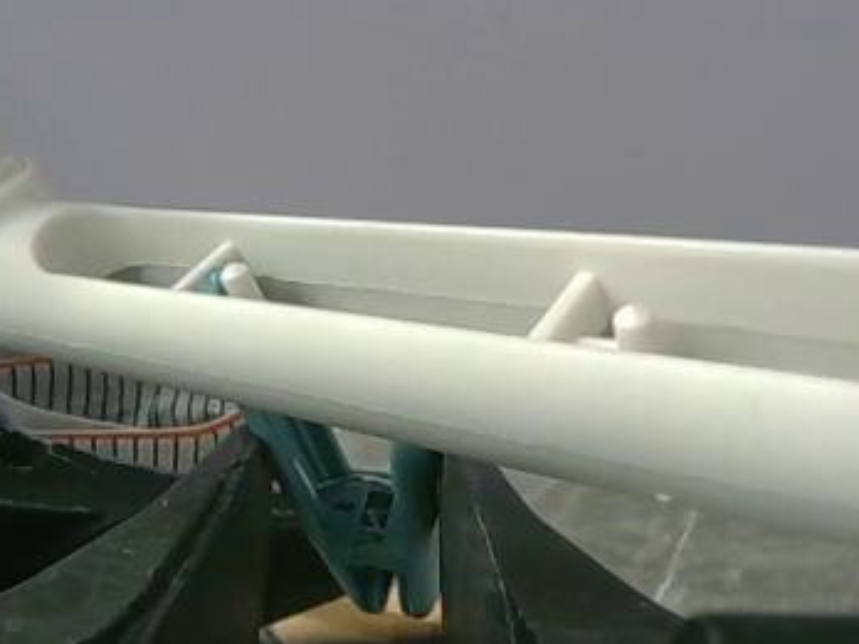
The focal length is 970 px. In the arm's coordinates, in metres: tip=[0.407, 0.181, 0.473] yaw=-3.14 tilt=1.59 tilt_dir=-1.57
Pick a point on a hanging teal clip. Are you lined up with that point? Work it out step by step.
Hanging teal clip: pixel (366, 502)
Spot straight below the gripper: (352, 450)
Error right in the picture: about 0.003 m
Error up in the picture: about -0.010 m
Picture right, in the arm's axes = (cos(yaw), sin(yaw)) = (cos(-3.14), sin(-3.14)) = (-1.000, -0.002)
Picture up, in the arm's axes = (-sin(yaw), cos(yaw)) = (0.002, -1.000)
Move = error right * picture right + error up * picture up = 0.003 * (-1.000, -0.002) + (-0.010) * (0.002, -1.000) = (-0.003, 0.010) m
Target = tip + move = (0.407, 0.181) + (-0.003, 0.010) = (0.404, 0.191) m
Length of the move = sqrt((-0.003)^2 + 0.010^2) = 0.010 m
Lined up (within 0.02 m)? 0.010 < 0.02, so yes
